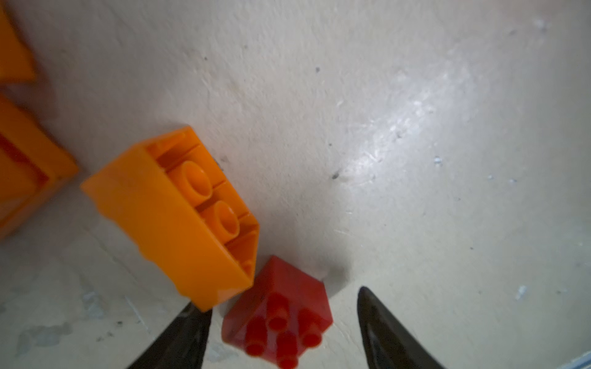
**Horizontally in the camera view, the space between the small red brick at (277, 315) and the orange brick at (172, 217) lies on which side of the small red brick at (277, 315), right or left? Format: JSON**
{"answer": "left"}

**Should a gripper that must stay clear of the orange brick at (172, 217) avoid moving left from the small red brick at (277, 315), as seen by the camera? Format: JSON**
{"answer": "yes"}

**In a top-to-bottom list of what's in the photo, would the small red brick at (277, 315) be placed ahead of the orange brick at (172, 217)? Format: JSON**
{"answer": "no"}

